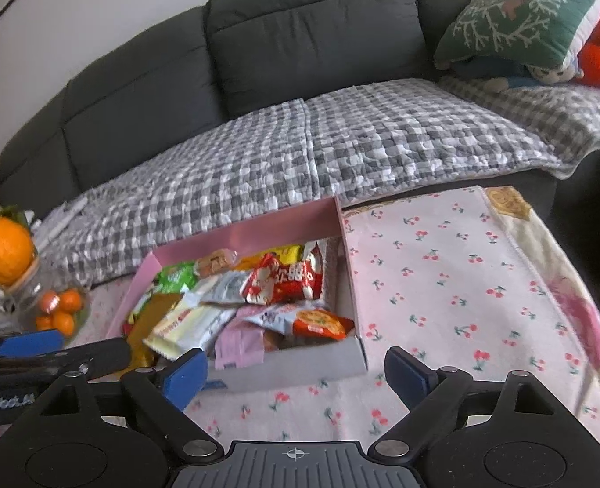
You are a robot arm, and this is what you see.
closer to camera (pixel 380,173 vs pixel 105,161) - pixel 380,173
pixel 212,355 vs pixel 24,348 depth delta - 7.5 cm
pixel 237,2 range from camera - 74.0 cm
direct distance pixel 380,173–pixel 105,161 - 88.2 cm
